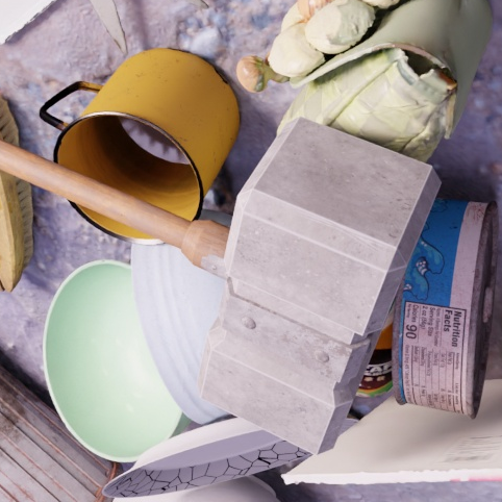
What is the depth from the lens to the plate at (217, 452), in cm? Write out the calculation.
Edges: (102, 491), (285, 440)
Real span across the line of sight ≈ 13.6 cm
Span in pixels = √((285 - 102)² + (491 - 440)²) = 190 px
Focal length ≈ 960 px
Depth = focal length · real span / span in pixels = 960 · 13.6 / 190 = 68.7 cm
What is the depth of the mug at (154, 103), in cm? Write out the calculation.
Edges: (53, 160), (226, 79)
Real span across the line of sight ≈ 12.7 cm
Span in pixels = √((226 - 53)² + (160 - 79)²) = 191 px
Depth = focal length · real span / span in pixels = 960 · 12.7 / 191 = 63.8 cm
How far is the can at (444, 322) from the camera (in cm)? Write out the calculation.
Edges: (454, 200), (433, 408)
Real span across the line of sight ≈ 12.8 cm
Span in pixels = √((454 - 433)² + (408 - 200)²) = 209 px
Depth = focal length · real span / span in pixels = 960 · 12.8 / 209 = 58.8 cm
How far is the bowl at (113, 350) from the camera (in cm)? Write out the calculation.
Edges: (69, 276), (137, 459)
Real span across the line of sight ≈ 15.2 cm
Span in pixels = √((137 - 69)² + (459 - 276)²) = 195 px
Depth = focal length · real span / span in pixels = 960 · 15.2 / 195 = 74.8 cm
